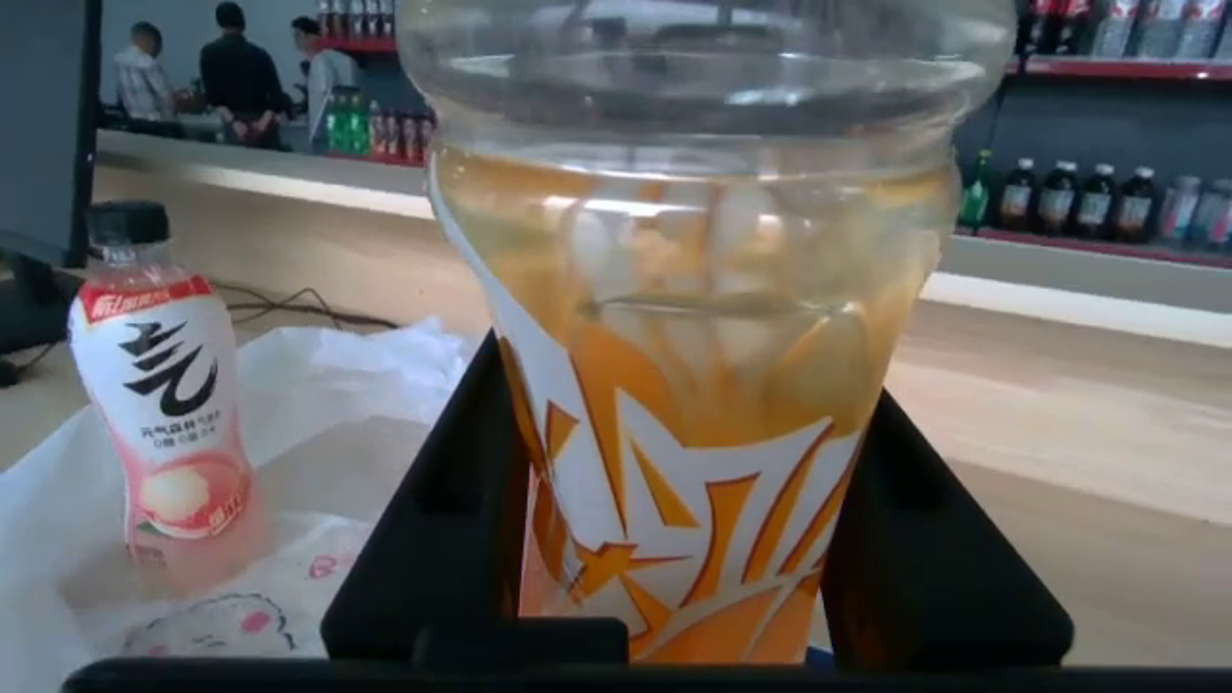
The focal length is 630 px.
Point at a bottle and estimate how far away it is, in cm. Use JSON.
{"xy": [151, 335], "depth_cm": 30.0}
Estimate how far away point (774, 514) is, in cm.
8.1
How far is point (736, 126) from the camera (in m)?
0.066
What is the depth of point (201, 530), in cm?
34.3
